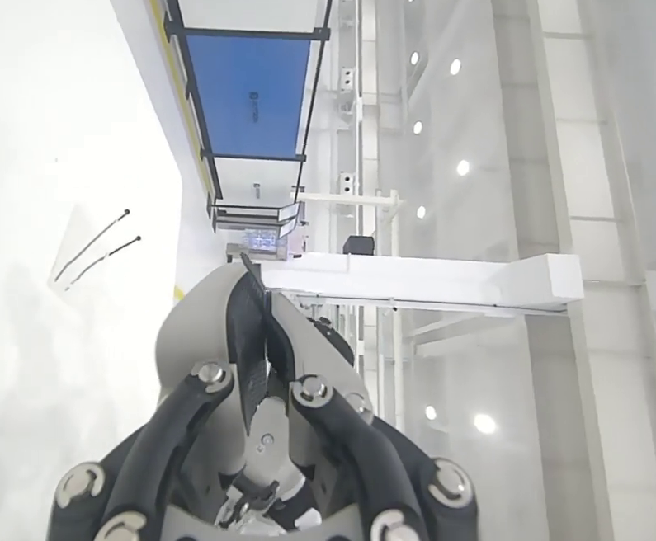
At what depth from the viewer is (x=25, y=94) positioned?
0.765ft

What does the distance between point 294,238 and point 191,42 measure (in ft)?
6.983

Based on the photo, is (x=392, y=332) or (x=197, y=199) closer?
(x=197, y=199)

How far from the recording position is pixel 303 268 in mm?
3624

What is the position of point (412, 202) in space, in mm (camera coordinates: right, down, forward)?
(1043, -903, 5235)

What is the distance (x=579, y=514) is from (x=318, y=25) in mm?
4249

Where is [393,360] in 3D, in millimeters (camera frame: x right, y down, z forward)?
(812, 1248, 5271)

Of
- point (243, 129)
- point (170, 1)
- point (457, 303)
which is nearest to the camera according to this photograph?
point (170, 1)

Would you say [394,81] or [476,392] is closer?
[476,392]

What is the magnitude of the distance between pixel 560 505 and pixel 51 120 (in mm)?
4582

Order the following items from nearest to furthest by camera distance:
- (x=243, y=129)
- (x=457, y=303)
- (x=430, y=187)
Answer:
1. (x=243, y=129)
2. (x=457, y=303)
3. (x=430, y=187)

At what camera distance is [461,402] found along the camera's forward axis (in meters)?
4.536

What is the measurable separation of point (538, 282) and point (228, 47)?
3.059m

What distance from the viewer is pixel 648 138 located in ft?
12.573

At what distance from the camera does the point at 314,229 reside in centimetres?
491.7

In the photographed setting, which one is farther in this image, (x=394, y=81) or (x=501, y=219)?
(x=394, y=81)

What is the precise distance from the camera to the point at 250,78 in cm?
205.4

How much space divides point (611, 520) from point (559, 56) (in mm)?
4008

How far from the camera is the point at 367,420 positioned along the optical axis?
8.4cm

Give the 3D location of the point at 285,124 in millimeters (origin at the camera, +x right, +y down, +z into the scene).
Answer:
(-300, -953, 2389)

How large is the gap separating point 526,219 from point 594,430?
193.7 centimetres

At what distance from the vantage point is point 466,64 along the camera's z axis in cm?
472.6

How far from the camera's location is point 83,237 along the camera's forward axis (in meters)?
0.321
